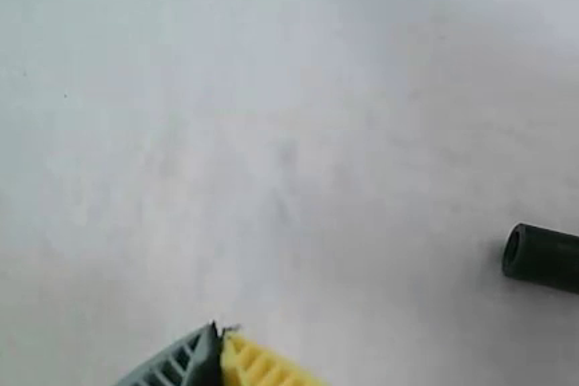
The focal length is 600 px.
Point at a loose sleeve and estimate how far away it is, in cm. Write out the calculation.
Location: (568, 263)
Edge pixels: (562, 289), (575, 236)
Apparent size = √((575 - 562)² + (289 - 236)²) = 55 px
True size ≈ 1.7 cm
Distance = focal length × true size / apparent size = 600 × 1.7 / 55 = 18.5 cm
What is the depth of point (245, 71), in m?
0.24
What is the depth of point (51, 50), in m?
0.26
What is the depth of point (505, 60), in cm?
22.8
